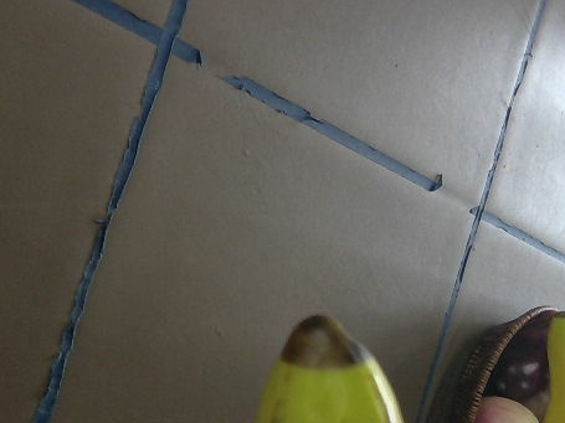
The distance between the lens and the spot at pixel (56,55) is 30 cm.
Comparing the spot at pixel (215,221) with the spot at pixel (129,57), the nearer to the camera is the spot at pixel (129,57).
Between the spot at pixel (46,13) and the spot at pixel (126,233), the more distant from the lens is the spot at pixel (126,233).
Going straight from the spot at pixel (543,243) to the spot at pixel (56,55) covers 62 cm.
The camera is separated from the spot at pixel (80,213) by 32 cm.
